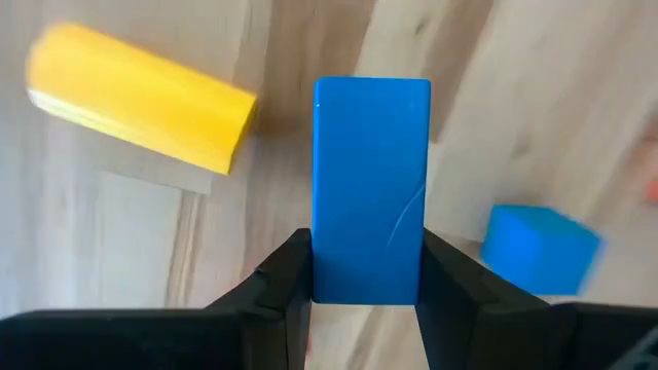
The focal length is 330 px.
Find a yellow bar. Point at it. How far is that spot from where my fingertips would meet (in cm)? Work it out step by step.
Where the fingertips would meet: at (362, 246), depth: about 11.0 cm
Yellow bar: at (139, 98), depth: about 10.6 cm
Ahead = object depth - fingertip depth = 10.6 - 11.0 = -0.4 cm
Right of the fingertips: about -7.2 cm
Down from the fingertips: about -4.8 cm
Distance = sqrt(ahead^2 + right^2 + down^2) = sqrt((-0.4)^2 + (-7.2)^2 + (-4.8)^2) = 8.7 cm
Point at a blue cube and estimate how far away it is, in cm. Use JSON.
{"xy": [540, 247], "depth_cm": 13.6}
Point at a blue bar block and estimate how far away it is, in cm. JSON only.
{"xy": [370, 175], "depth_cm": 8.3}
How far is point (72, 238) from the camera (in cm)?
14.6
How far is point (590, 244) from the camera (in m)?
0.137
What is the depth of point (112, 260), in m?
0.151
